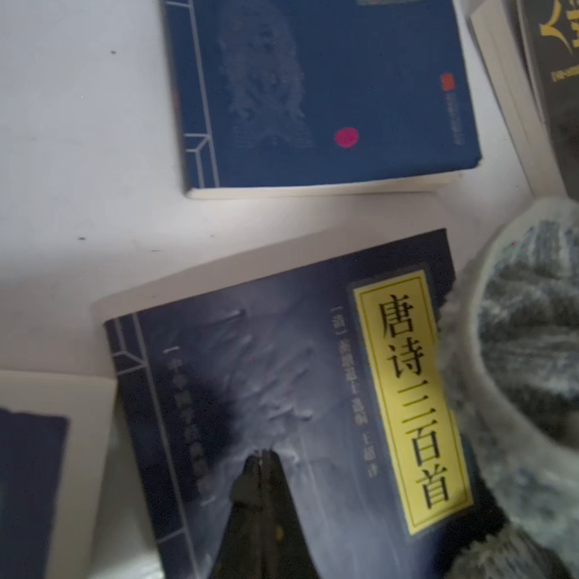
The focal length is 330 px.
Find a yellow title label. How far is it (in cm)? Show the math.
Pixel: (410, 401)
Opposite edges: (388, 278), (442, 518)
Span in pixels = √((442 − 388)² + (518 − 278)²) = 246 px
Physical span ≈ 8.8 cm
Depth = focal length × physical span / span in pixels = 330 × 8.8 / 246 = 11.8 cm
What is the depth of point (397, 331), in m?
0.12
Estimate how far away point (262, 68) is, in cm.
13.0
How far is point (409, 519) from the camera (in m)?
0.12
